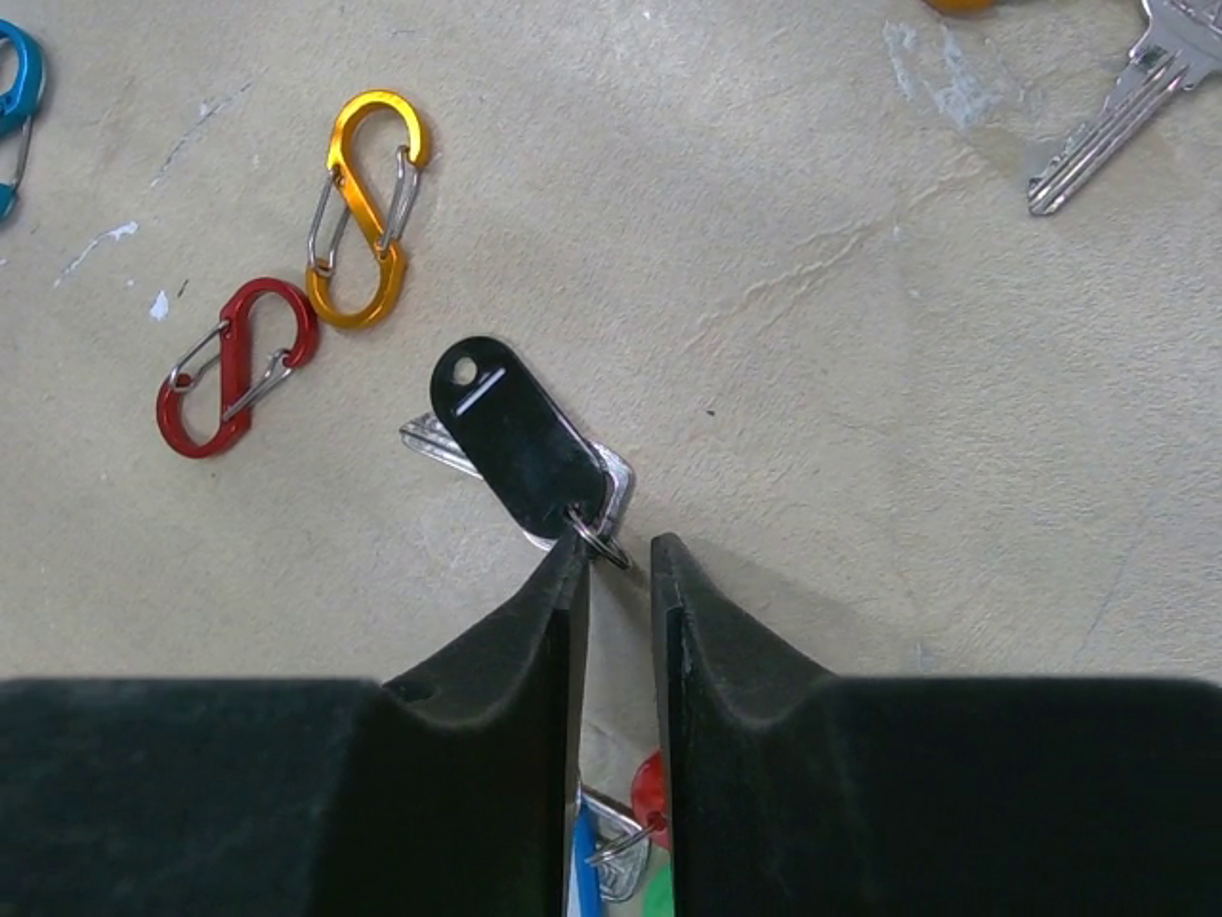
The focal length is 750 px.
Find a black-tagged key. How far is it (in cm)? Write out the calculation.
Pixel: (531, 457)
Endpoints: (449, 348), (578, 516)
Size in the image = √((578 − 449)² + (516 − 348)²) = 212 px
Actual size ≈ 4.6 cm
Depth = focal length × actual size ÷ size in the image = 750 × 4.6 ÷ 212 = 16.3 cm
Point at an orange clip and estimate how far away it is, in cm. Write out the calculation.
Pixel: (379, 230)
Endpoints: (342, 328), (390, 92)
Size in the image = √((390 − 342)² + (328 − 92)²) = 241 px
Actual size ≈ 5.1 cm
Depth = focal length × actual size ÷ size in the image = 750 × 5.1 ÷ 241 = 15.9 cm
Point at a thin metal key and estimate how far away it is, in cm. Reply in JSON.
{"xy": [1177, 52], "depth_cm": 12.4}
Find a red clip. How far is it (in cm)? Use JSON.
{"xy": [239, 396], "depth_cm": 17.4}
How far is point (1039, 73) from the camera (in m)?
0.131
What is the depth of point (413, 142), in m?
0.159
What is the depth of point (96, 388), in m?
0.190
